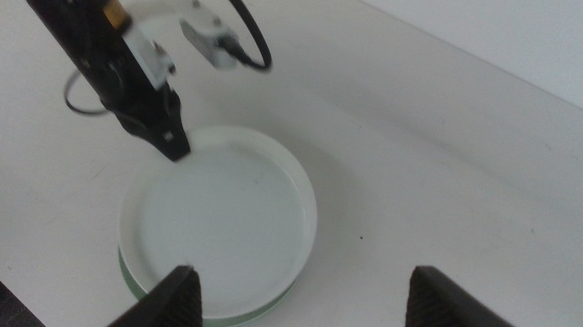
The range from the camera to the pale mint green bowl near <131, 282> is 43.6 cm.
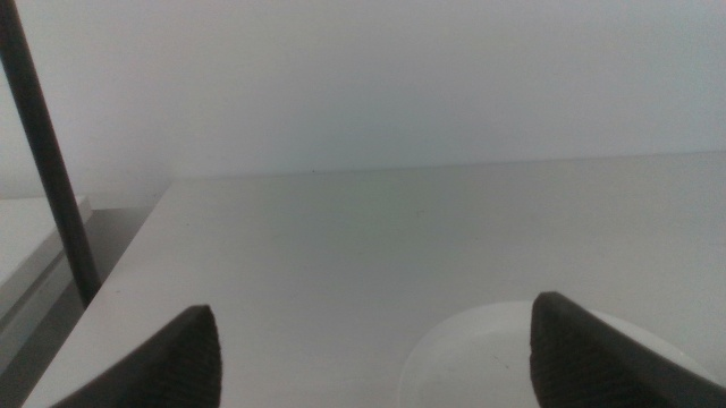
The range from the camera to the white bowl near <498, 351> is 34.6 cm.
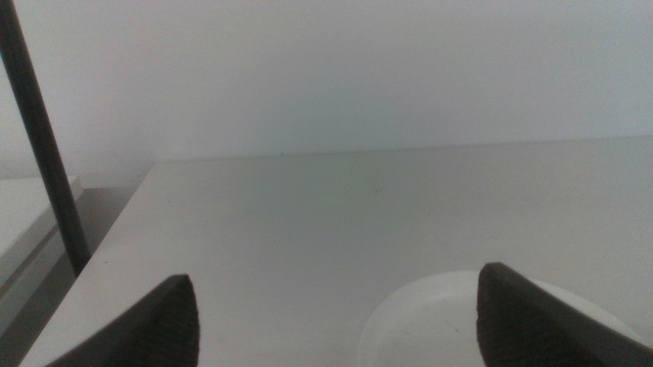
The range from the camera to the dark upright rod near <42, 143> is 39.2 cm.
